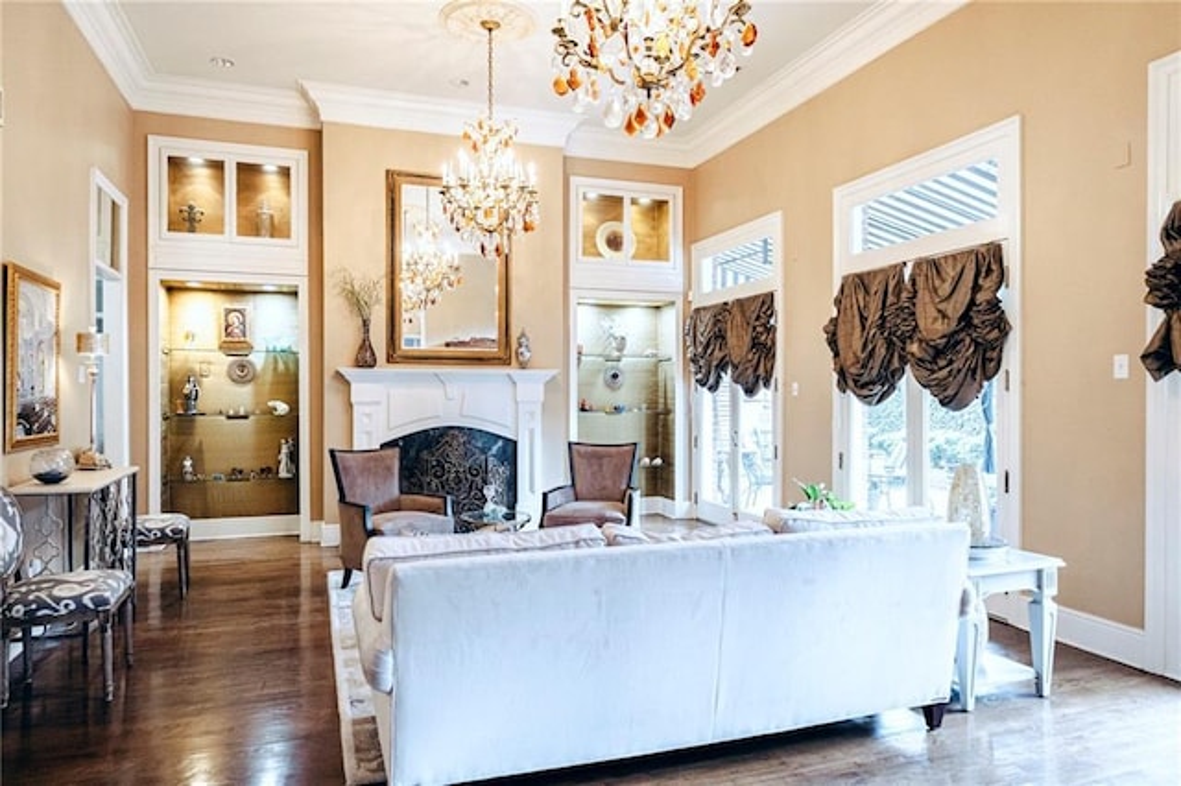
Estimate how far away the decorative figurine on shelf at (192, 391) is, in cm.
707.8
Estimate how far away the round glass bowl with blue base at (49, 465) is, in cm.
388.1
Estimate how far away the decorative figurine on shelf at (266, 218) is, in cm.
692.6
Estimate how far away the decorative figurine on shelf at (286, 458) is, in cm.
733.8
